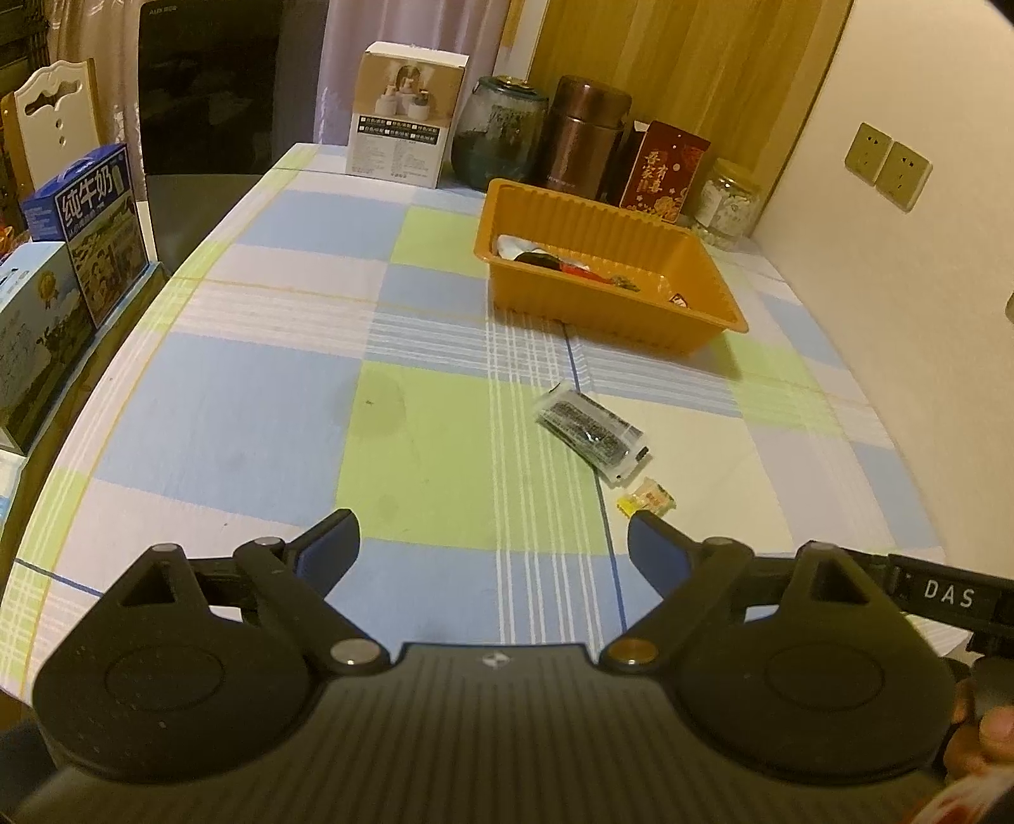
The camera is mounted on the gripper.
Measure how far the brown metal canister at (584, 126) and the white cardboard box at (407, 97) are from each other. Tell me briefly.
Approximately 0.248 m.
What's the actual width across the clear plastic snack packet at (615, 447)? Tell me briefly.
Maybe 0.039 m.
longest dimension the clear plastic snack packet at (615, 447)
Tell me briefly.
Approximately 0.086 m.
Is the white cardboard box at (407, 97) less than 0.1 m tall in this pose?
No
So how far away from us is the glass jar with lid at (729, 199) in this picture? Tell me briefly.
Its depth is about 0.654 m.
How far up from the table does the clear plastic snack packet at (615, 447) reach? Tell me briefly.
I'd say 0.020 m.
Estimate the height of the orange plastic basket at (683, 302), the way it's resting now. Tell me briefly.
It stands 0.061 m high.
